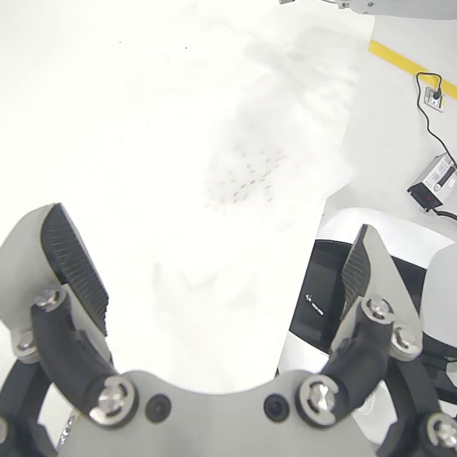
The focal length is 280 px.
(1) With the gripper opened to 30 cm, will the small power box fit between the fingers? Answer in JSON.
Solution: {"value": true}
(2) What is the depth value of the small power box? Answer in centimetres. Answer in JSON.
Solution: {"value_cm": 125}
